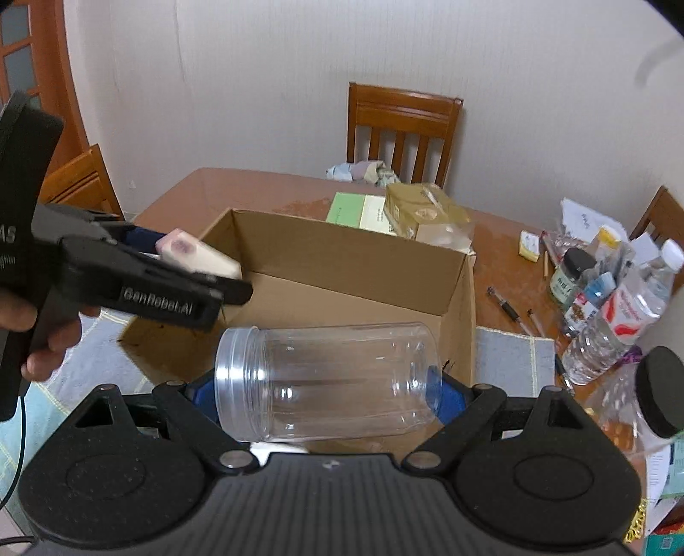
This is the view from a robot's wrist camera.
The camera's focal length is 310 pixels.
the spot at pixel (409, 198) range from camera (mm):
439
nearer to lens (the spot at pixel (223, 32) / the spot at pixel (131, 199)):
spot at pixel (223, 32)
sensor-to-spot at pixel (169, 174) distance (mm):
1459
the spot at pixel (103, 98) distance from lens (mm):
1186
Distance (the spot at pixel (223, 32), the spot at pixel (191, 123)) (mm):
470
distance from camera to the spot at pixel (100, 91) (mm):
1156
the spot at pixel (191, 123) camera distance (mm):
1212
